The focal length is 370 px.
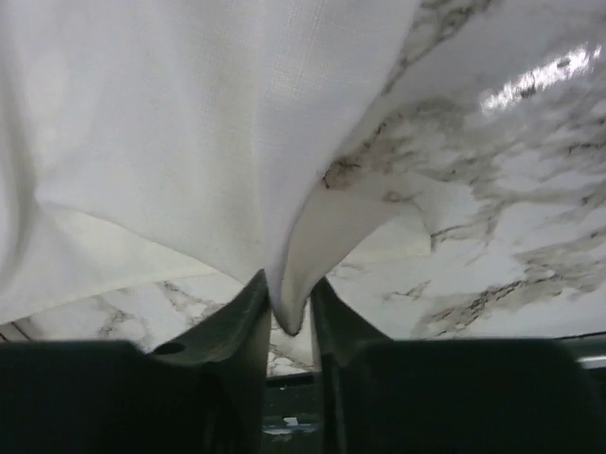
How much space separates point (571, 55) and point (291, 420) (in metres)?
0.376

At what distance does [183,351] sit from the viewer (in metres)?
0.070

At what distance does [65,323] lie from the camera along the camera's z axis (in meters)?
0.418

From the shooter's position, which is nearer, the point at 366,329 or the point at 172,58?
the point at 366,329

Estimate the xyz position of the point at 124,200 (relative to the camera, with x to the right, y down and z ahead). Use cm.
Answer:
(-13.0, -2.0, 26.5)

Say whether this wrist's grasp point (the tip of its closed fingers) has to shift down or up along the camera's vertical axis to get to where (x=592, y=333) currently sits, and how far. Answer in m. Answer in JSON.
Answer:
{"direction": "down", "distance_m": 0.043}

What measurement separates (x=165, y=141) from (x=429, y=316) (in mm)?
206

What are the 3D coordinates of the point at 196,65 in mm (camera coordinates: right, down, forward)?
(-58, -87, 198)

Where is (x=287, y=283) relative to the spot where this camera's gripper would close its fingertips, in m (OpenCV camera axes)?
(0.000, 0.000, -0.017)

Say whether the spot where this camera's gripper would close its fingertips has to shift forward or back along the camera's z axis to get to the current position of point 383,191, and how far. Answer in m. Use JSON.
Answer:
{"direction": "forward", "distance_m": 0.062}

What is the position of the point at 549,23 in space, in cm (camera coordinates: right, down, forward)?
(9.8, -8.3, 14.8)

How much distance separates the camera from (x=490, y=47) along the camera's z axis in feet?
0.518

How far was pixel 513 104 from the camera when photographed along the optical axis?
167 mm

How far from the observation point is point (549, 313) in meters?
0.222

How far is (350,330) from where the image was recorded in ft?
0.277

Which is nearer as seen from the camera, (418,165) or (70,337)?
(418,165)

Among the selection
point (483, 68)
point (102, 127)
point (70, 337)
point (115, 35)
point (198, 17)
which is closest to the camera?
point (483, 68)

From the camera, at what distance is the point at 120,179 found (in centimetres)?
25.7

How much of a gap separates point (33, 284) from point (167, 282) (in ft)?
0.594

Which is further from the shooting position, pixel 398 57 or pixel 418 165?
pixel 418 165

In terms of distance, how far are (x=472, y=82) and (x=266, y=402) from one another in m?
0.341

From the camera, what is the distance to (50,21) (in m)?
0.213

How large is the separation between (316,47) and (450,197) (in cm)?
10.6

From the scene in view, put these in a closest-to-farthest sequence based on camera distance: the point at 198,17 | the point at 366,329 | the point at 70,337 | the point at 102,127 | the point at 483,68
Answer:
the point at 366,329 < the point at 483,68 < the point at 198,17 < the point at 102,127 < the point at 70,337

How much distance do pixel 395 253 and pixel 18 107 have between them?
27.7 centimetres

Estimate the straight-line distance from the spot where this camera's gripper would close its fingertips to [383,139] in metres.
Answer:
0.093

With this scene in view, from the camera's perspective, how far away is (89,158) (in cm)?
26.0
